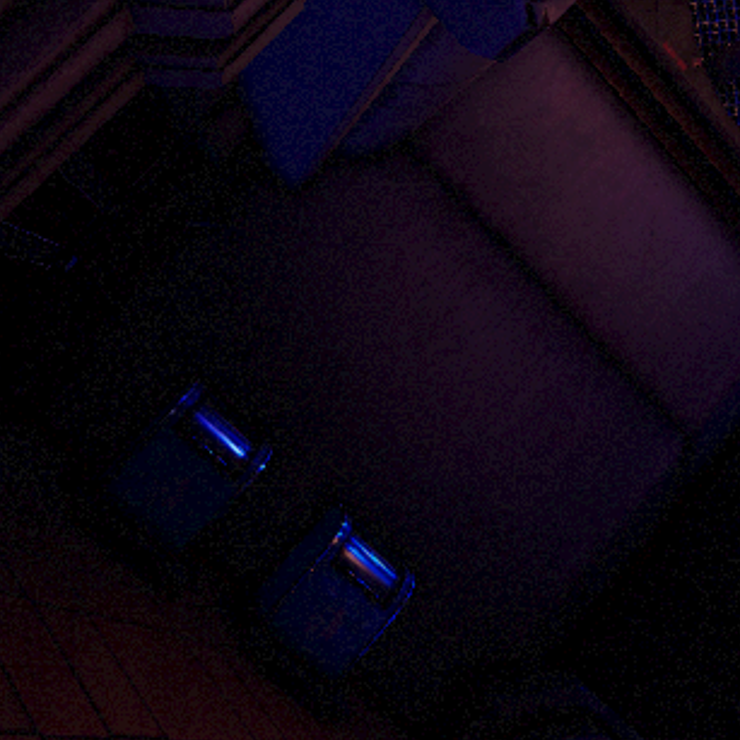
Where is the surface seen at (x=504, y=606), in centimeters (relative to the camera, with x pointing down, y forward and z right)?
(234, 779, 138)

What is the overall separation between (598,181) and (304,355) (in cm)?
345

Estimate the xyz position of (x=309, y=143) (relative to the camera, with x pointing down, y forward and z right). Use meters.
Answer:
(-1.56, 5.22, -0.39)

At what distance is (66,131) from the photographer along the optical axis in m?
2.21

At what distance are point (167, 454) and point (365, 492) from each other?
7.07ft

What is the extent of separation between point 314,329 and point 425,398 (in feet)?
4.16

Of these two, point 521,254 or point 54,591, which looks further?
point 521,254

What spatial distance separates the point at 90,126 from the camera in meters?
2.27

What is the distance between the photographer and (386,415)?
739cm

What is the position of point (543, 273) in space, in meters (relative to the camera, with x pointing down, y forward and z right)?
(-0.99, 7.62, 1.77)

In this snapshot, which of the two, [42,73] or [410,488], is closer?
[42,73]

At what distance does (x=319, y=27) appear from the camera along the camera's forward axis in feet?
11.4

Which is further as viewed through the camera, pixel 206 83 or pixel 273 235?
pixel 273 235

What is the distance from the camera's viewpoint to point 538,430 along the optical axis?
7.72 meters

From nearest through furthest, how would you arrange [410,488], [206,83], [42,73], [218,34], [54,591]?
[42,73], [218,34], [206,83], [54,591], [410,488]

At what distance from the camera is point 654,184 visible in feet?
25.5

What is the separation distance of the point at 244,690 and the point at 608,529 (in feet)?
14.2

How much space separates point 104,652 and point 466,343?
440 centimetres

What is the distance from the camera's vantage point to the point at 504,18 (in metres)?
2.25

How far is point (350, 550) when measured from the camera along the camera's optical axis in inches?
251

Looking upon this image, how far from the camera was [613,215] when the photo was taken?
25.3ft

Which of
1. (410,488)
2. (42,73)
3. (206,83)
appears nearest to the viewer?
(42,73)

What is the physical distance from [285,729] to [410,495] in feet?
8.99
